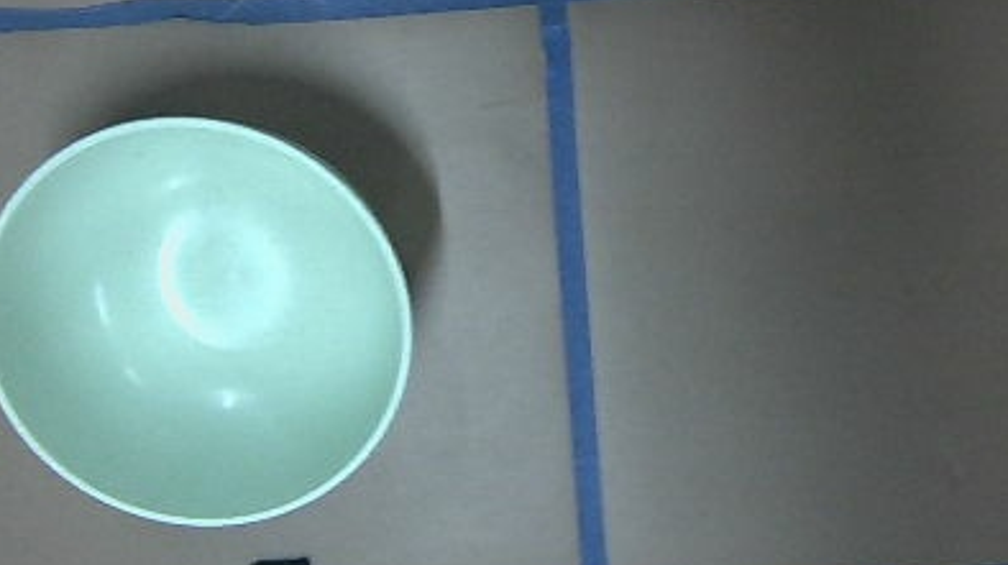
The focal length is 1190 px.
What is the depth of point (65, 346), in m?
0.400
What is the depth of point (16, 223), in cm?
36.9
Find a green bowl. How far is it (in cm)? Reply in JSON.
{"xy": [193, 308], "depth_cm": 42.6}
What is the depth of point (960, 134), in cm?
42.8
